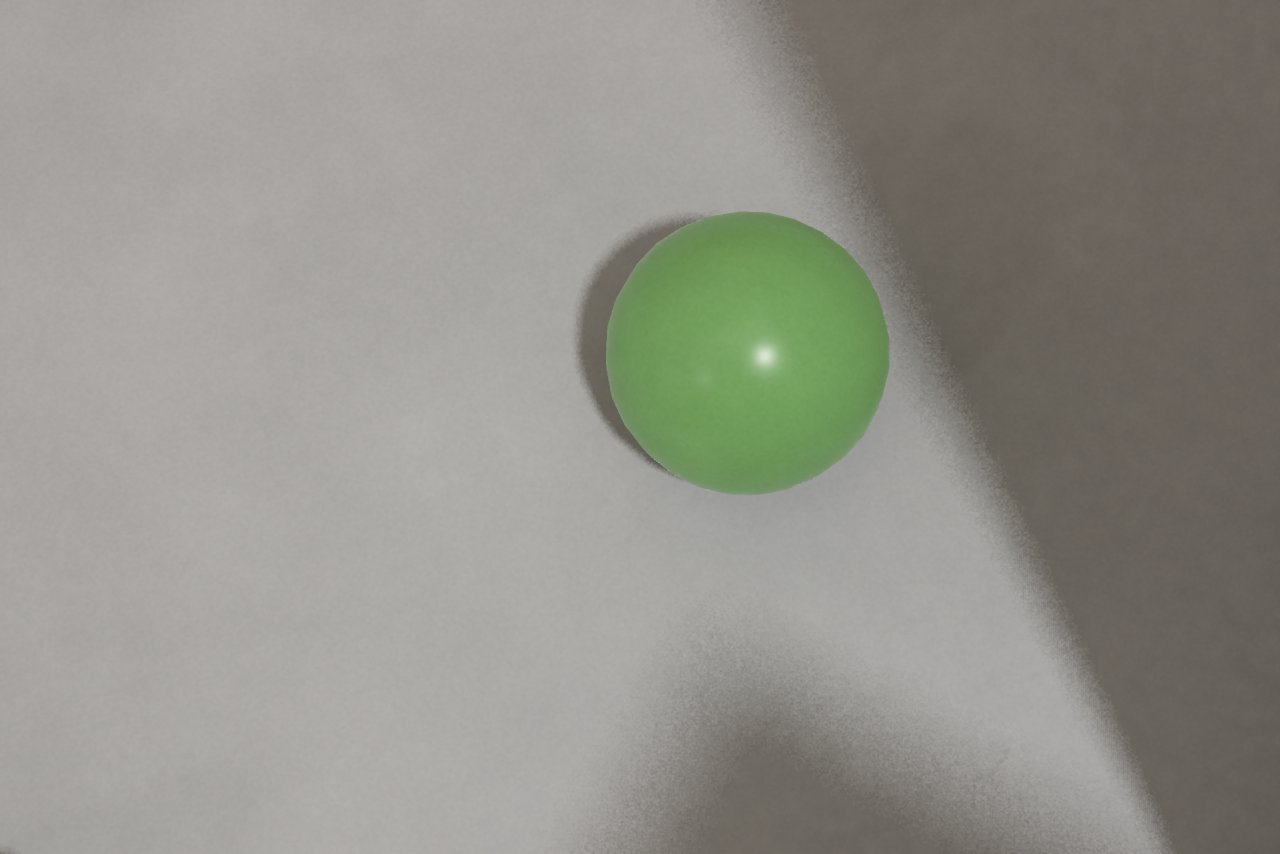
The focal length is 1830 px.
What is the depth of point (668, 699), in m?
0.260
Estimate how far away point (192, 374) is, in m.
0.277
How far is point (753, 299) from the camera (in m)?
0.238
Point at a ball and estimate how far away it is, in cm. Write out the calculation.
Position in the image: (747, 353)
Opposite edges: (606, 353), (888, 353)
Size in pixels = 888 − 606 = 282 px
Physical size ≈ 3.8 cm
Distance from the camera = focal length × physical size ÷ size in pixels = 1830 × 3.8 ÷ 282 = 24.7 cm
